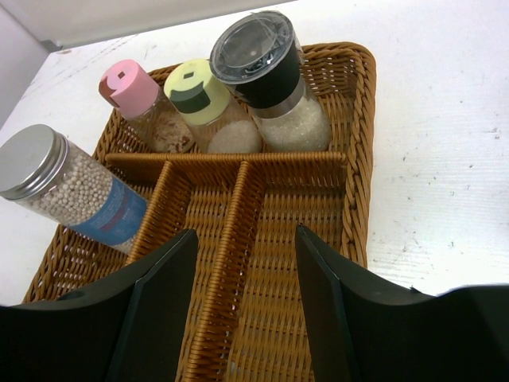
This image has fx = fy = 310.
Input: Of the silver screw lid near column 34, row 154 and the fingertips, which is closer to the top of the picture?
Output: the silver screw lid near column 34, row 154
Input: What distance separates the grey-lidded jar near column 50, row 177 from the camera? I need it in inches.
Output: 8.4 inches
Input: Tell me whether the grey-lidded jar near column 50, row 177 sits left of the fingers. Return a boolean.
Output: true
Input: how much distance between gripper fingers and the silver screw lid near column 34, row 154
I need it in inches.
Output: 6.6 inches
